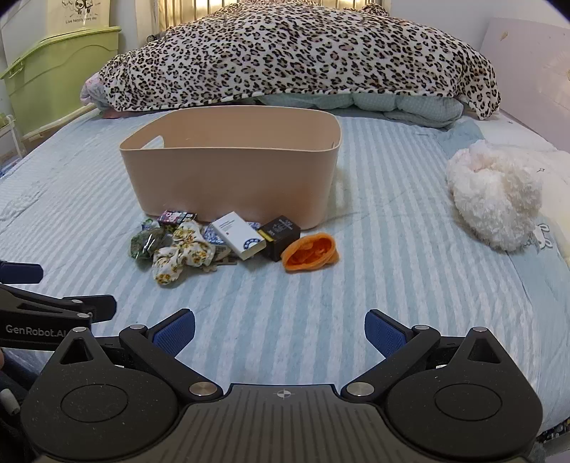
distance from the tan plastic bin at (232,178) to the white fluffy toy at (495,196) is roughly 36 cm
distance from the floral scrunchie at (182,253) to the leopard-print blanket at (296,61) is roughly 66 cm
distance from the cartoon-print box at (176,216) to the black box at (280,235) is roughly 14 cm
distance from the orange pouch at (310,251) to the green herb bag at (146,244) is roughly 19 cm
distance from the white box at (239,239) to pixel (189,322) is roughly 16 cm
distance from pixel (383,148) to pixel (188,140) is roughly 42 cm
